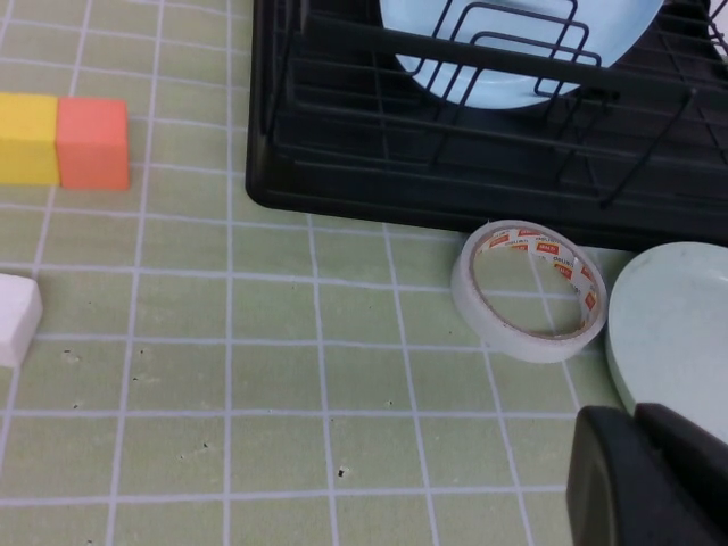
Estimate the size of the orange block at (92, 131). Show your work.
True size ≈ 5.2 cm
Edge pixels: (92, 98), (92, 189)
Apparent size = 189 - 98 = 91 px
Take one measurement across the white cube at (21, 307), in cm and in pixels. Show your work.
True size ≈ 4.2 cm
Edge pixels: (21, 276), (21, 363)
Apparent size = 363 - 276 = 87 px
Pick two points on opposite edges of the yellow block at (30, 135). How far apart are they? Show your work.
True size ≈ 5.0 cm
Edge pixels: (30, 94), (30, 183)
Apparent size = 183 - 94 = 89 px
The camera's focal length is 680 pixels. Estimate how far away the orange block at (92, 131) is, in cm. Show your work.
Depth = focal length × true size / apparent size = 680 × 5.2 / 91 = 38.9 cm
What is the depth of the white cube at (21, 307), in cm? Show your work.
Depth = focal length × true size / apparent size = 680 × 4.2 / 87 = 32.8 cm
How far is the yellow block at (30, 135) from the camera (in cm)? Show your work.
Depth = focal length × true size / apparent size = 680 × 5.0 / 89 = 38.2 cm
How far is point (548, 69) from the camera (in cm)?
36.4
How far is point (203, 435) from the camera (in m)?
0.337
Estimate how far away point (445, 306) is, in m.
0.422
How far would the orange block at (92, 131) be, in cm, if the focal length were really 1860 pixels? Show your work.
Depth = focal length × true size / apparent size = 1860 × 5.2 / 91 = 106.3 cm
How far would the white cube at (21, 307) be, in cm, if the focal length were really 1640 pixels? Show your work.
Depth = focal length × true size / apparent size = 1640 × 4.2 / 87 = 79.2 cm
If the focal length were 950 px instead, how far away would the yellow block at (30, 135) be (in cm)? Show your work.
Depth = focal length × true size / apparent size = 950 × 5.0 / 89 = 53.4 cm
